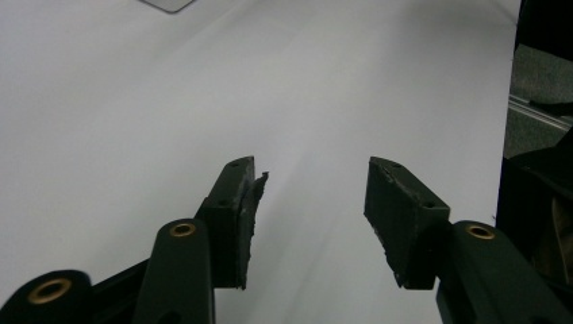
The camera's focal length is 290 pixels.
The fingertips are 8.2cm off the table.
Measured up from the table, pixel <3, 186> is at 0.0cm.
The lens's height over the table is 18.2cm.
